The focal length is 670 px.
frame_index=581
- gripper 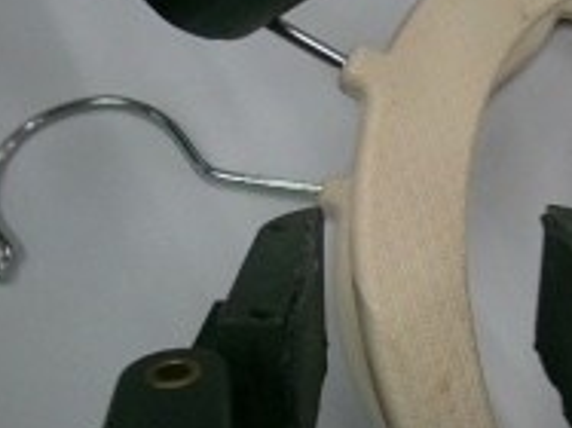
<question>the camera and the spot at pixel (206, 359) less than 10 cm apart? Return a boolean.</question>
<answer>true</answer>
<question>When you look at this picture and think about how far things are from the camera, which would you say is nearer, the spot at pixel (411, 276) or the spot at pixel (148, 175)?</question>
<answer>the spot at pixel (411, 276)</answer>
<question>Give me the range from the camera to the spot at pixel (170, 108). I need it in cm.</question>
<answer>17.0 cm</answer>
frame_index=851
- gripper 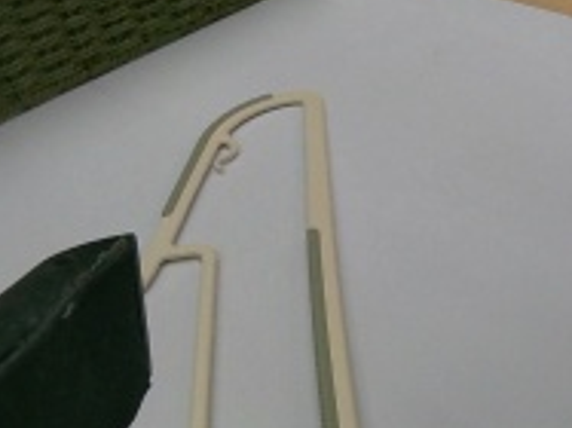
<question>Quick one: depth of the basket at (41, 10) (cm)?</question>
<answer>43.6 cm</answer>
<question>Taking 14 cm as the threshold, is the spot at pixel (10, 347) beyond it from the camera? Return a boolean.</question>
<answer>false</answer>
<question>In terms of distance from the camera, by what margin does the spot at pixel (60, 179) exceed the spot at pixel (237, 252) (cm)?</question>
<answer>7.2 cm</answer>
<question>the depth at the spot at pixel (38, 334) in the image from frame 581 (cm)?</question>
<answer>14.3 cm</answer>
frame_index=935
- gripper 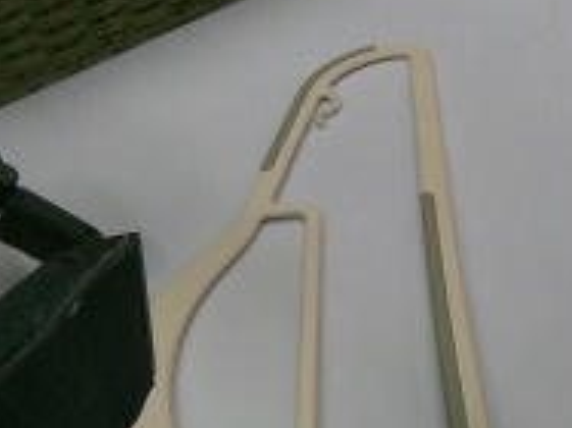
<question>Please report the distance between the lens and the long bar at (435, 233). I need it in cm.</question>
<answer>26.3 cm</answer>
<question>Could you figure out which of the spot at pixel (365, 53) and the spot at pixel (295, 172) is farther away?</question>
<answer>the spot at pixel (365, 53)</answer>
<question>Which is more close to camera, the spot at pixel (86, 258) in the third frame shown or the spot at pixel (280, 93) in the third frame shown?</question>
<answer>the spot at pixel (86, 258) in the third frame shown</answer>
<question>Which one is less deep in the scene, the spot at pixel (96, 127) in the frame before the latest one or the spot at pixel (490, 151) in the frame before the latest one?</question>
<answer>the spot at pixel (490, 151) in the frame before the latest one</answer>
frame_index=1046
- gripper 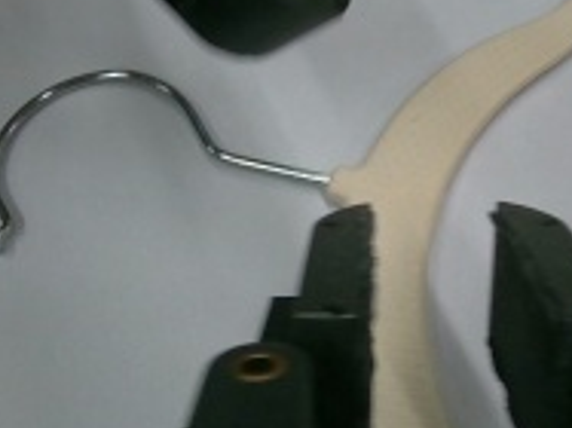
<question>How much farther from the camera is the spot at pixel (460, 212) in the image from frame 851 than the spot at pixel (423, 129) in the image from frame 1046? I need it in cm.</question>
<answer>17.0 cm</answer>
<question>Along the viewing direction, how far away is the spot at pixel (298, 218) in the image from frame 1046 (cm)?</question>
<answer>14.1 cm</answer>
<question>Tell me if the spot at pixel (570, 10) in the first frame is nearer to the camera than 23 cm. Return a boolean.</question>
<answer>true</answer>
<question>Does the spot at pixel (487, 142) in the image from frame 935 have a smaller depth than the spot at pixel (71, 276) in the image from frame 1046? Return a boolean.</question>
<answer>false</answer>
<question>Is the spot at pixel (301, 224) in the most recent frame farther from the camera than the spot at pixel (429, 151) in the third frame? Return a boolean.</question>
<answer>false</answer>
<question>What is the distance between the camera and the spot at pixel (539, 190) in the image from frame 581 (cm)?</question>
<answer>15.0 cm</answer>
